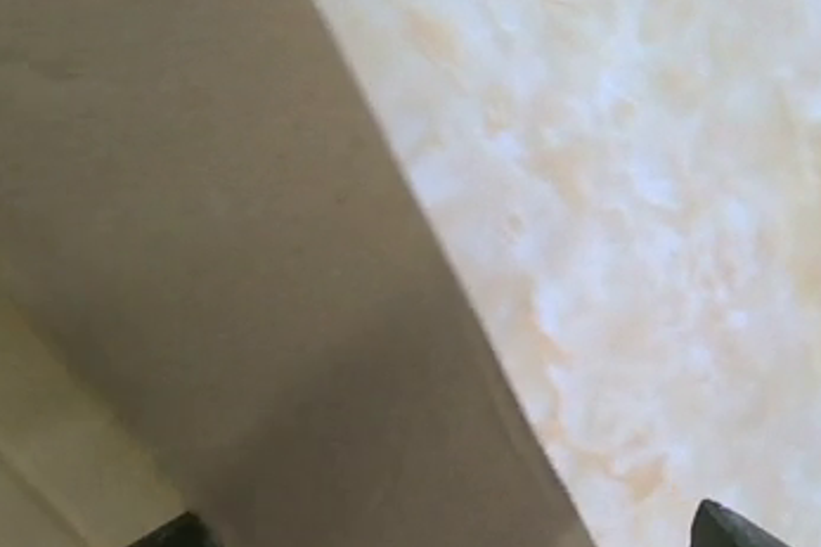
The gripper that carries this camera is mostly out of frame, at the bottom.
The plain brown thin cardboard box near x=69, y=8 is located 9.1 cm from the end effector's fingertips.
